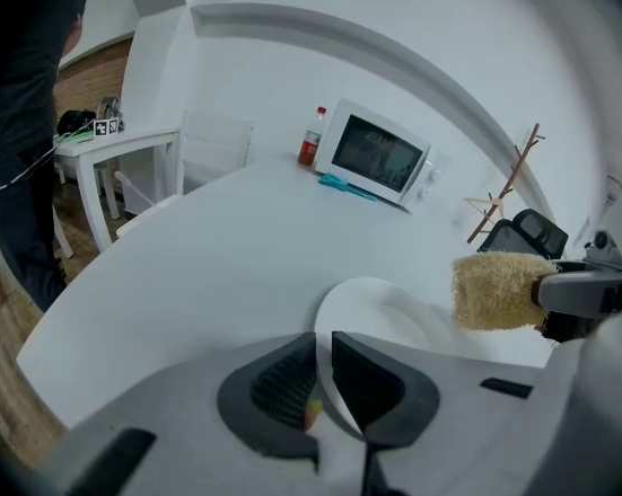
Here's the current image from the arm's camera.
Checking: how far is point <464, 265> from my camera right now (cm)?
10.9 centimetres
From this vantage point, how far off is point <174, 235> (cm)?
14.5 centimetres
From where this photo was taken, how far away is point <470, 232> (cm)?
108.4 centimetres
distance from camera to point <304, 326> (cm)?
11.7 centimetres
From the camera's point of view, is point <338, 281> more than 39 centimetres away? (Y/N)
N
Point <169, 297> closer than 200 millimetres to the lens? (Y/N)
Y
